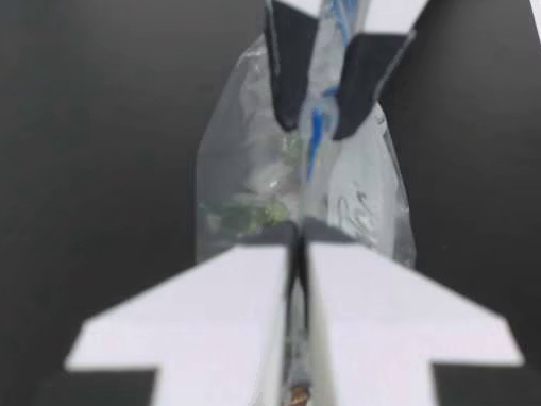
Kindly provide the distance between pixel (21, 4) and pixel (83, 200). Use m. 0.183 m
Does pixel (185, 230) lie farther from the camera than pixel (422, 49)? no
Is pixel (83, 200) or is pixel (137, 9) the farther one from the camera? pixel (137, 9)
